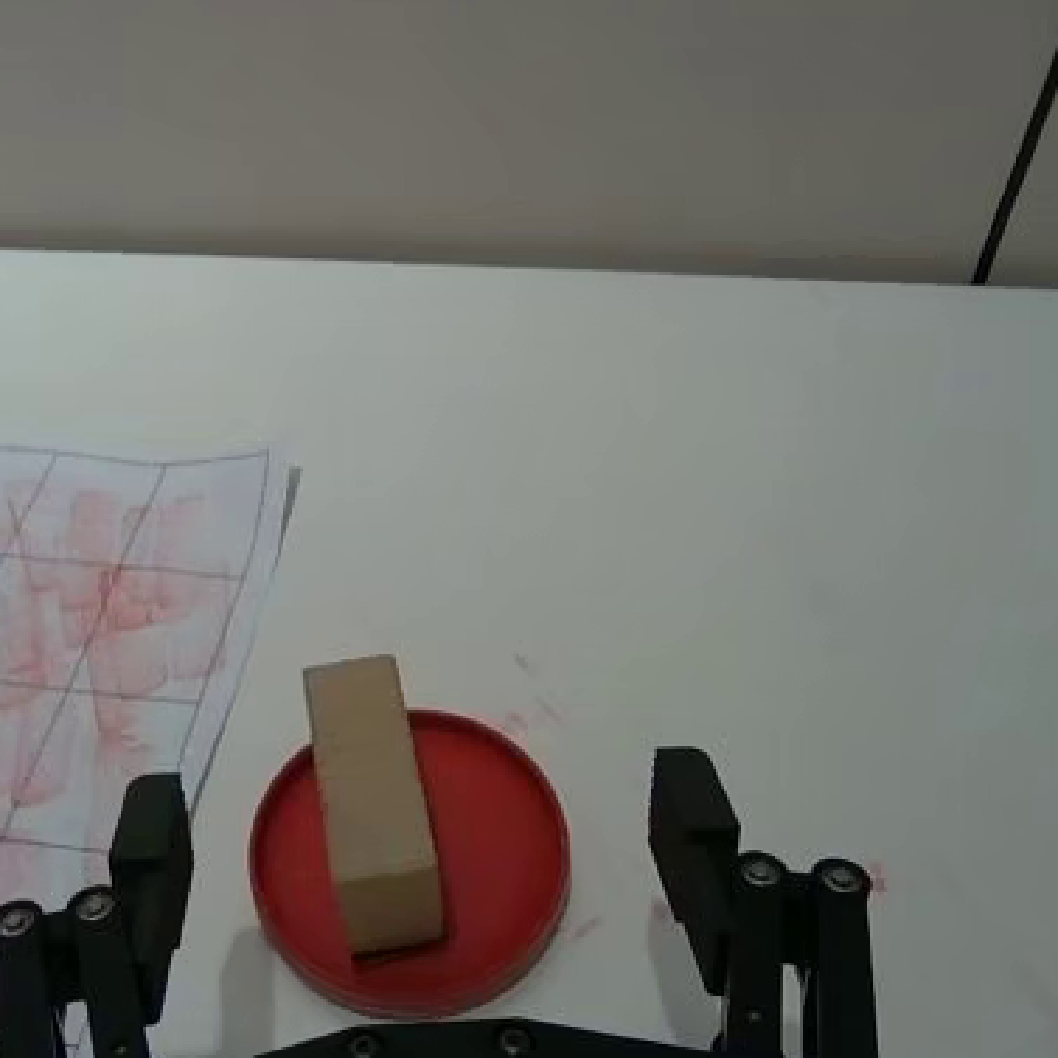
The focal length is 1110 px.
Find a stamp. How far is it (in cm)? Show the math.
Position in the image: (371, 804)
Edge pixels: (345, 660), (400, 949)
Apparent span = √((400 - 345)² + (949 - 660)²) = 294 px
Actual span ≈ 5.6 cm
Distance from the camera = focal length × actual span / apparent span = 1110 × 5.6 / 294 = 21.1 cm
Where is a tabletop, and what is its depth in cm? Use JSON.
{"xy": [899, 486], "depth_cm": 29.3}
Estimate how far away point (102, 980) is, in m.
0.140
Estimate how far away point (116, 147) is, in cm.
36.5
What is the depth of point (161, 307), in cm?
35.8
